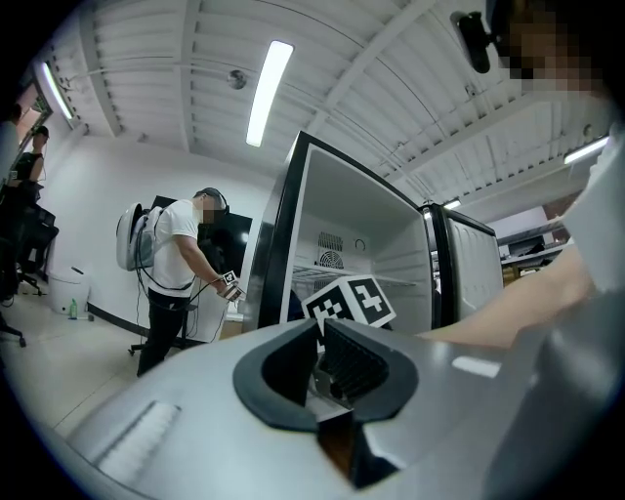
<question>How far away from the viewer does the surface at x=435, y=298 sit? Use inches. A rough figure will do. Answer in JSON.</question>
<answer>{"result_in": 12}</answer>
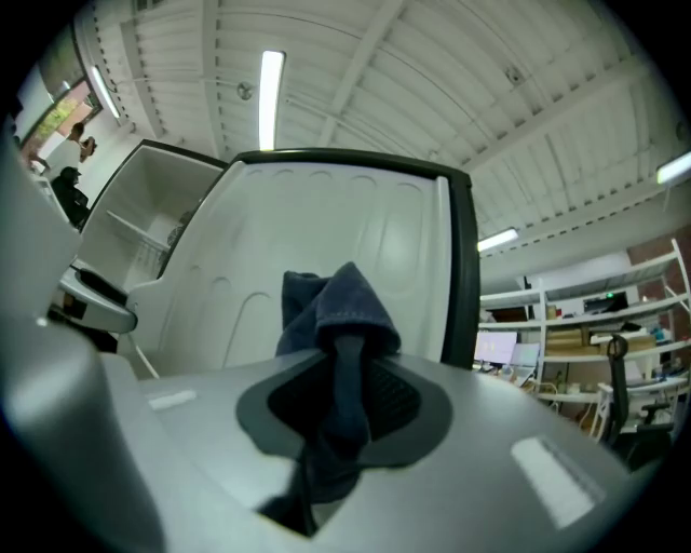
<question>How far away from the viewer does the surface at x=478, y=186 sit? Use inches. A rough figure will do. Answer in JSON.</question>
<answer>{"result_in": 63}</answer>
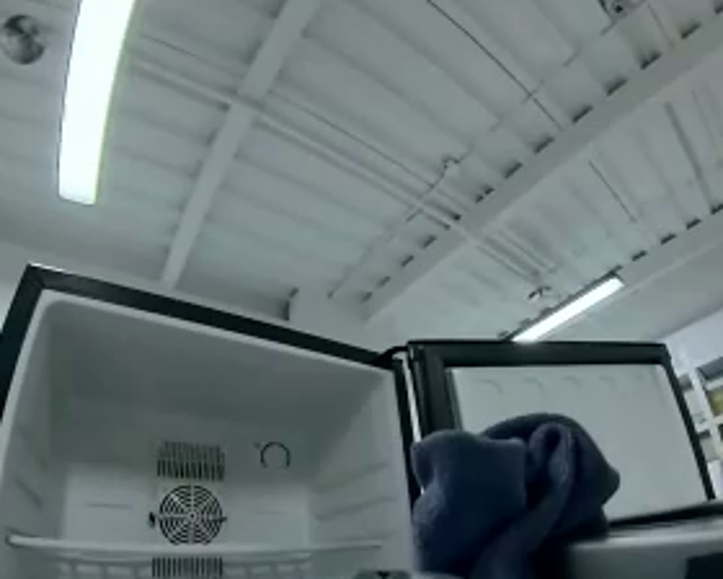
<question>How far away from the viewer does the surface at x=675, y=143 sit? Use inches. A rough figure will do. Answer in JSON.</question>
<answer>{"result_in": 82}</answer>
